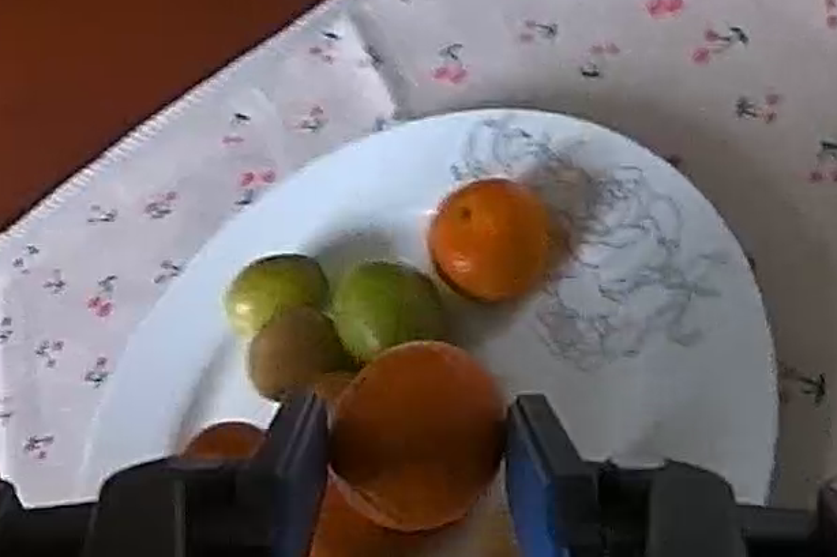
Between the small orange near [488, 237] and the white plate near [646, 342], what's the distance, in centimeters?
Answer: 4.9 centimeters.
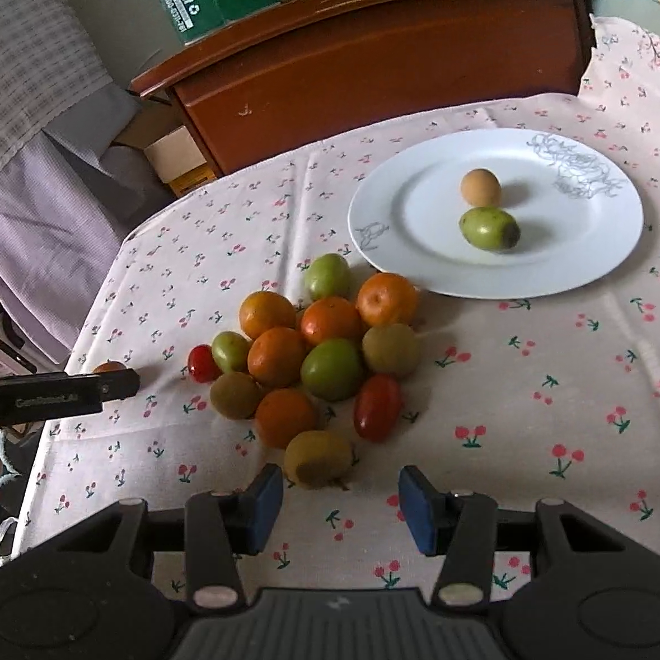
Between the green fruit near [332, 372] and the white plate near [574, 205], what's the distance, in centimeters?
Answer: 19.9 centimeters.
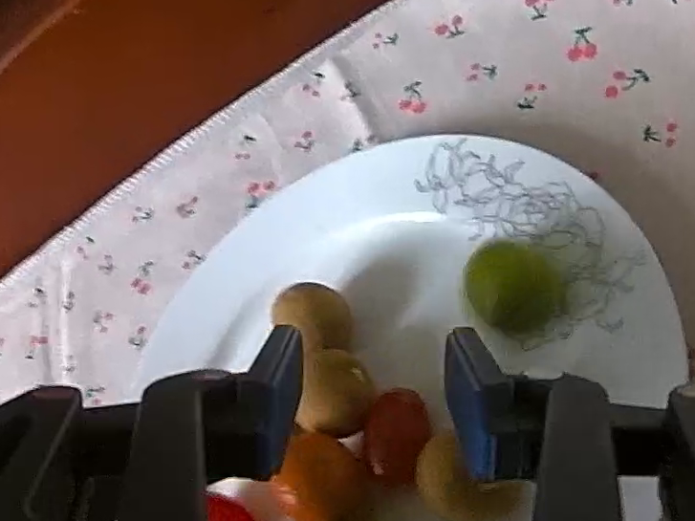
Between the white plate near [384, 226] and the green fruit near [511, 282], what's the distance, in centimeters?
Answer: 7.1 centimeters.
